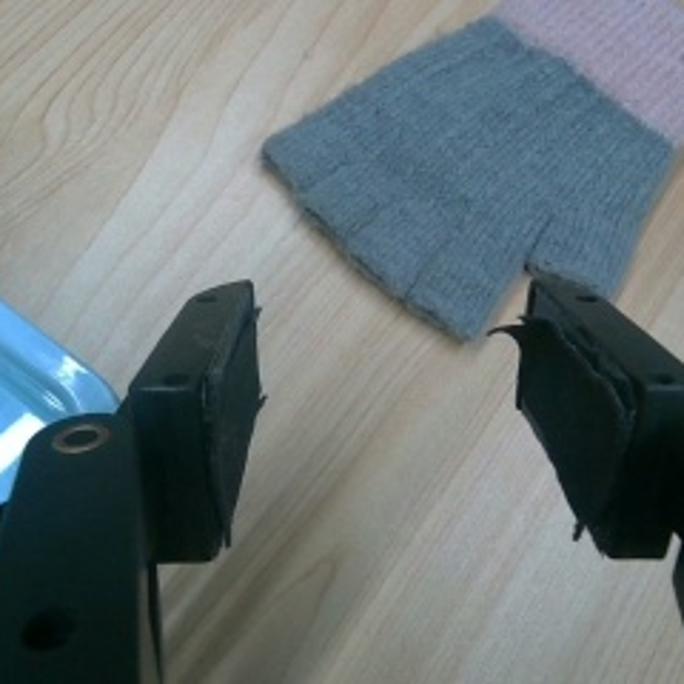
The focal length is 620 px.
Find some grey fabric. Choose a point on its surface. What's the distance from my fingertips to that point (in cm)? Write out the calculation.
Where the fingertips would meet: at (378, 315), depth: about 10.8 cm
Grey fabric: at (468, 169), depth: about 20.9 cm
Ahead = object depth - fingertip depth = 20.9 - 10.8 = 10.1 cm
Right of the fingertips: about 3.5 cm
Down from the fingertips: about -5.4 cm
Total distance = sqrt(ahead^2 + right^2 + down^2) = sqrt(10.1^2 + 3.5^2 + (-5.4)^2) = 12.0 cm
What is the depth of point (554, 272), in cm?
19.9
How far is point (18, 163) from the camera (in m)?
0.196
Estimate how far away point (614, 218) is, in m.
0.208
